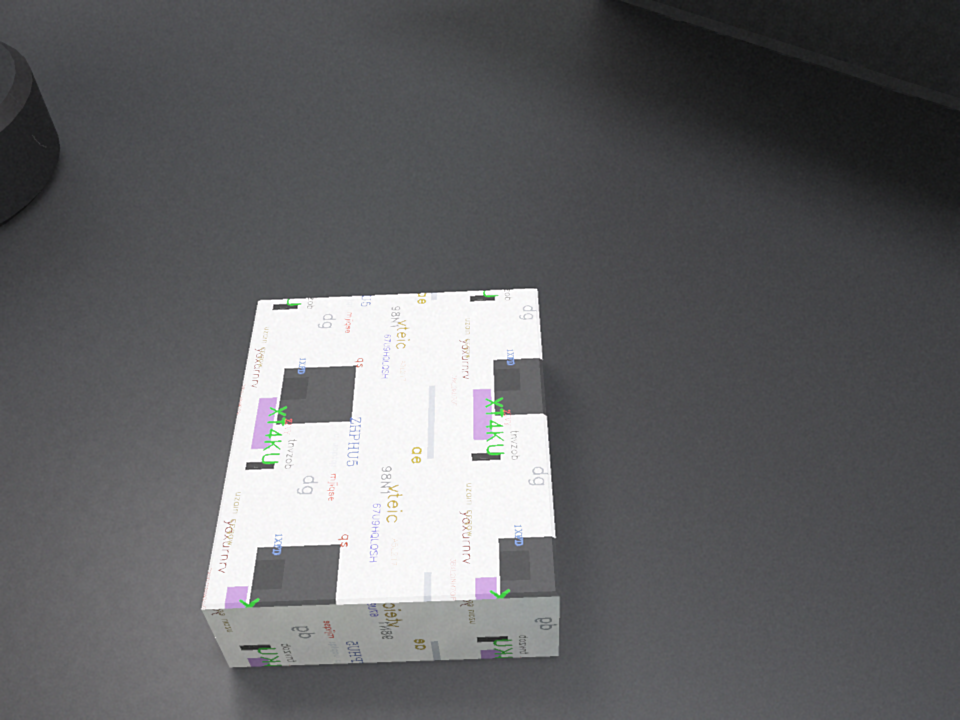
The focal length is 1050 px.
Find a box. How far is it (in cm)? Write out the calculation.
Location: (388, 485)
Endpoints: (225, 483), (550, 472)
Size in pixels = √((550 − 225)² + (483 − 472)²) = 325 px
True size ≈ 7.3 cm
Depth = focal length × true size / size in pixels = 1050 × 7.3 / 325 = 23.6 cm
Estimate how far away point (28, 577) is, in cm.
25.4
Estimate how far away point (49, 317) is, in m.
0.315
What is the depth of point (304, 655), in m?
0.231
